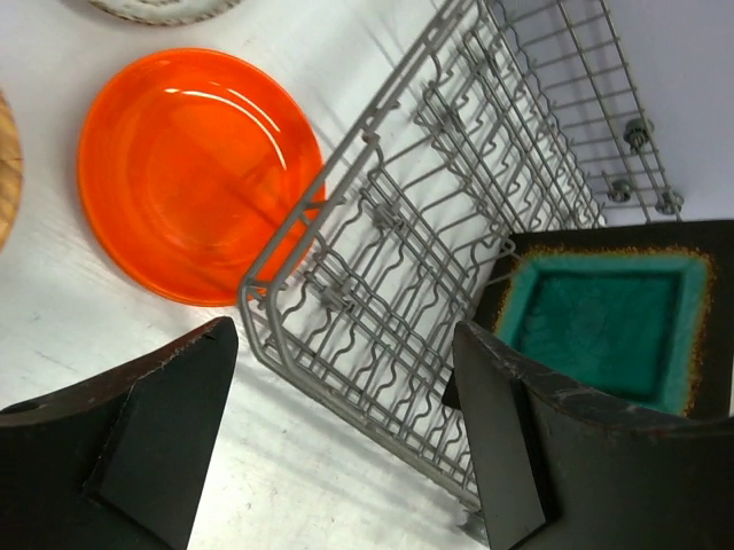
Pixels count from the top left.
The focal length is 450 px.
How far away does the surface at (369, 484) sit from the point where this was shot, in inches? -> The camera is 15.2 inches from the surface at (369, 484).
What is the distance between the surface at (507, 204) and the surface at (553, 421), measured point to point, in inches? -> My estimate is 17.4 inches.
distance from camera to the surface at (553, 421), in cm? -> Its depth is about 7.2 centimeters.
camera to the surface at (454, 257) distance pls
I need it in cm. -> It's about 43.3 centimeters away.
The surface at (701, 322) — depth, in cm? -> About 32.5 centimeters from the camera.
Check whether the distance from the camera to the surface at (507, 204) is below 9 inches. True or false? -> false
